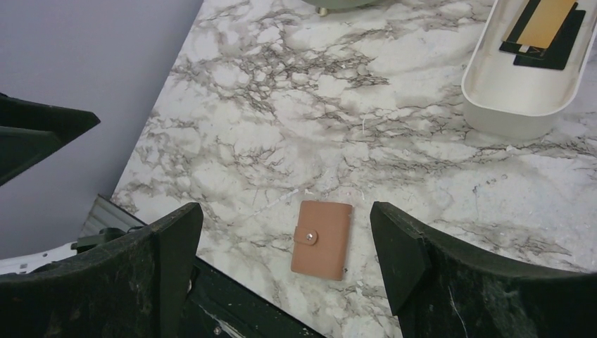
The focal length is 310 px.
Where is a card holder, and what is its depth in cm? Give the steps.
Position in the image: (322, 229)
Edges: (315, 276), (325, 202)
Size in pixels = √((325 - 315)² + (276 - 202)²) = 75 px
Real size ≈ 10.3 cm
Depth = focal length × real size / size in pixels = 310 × 10.3 / 75 = 42.6 cm
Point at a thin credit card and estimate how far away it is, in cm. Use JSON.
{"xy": [554, 61], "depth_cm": 37.3}
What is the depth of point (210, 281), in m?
0.518
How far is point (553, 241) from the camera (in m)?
0.329
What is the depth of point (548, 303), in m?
0.049
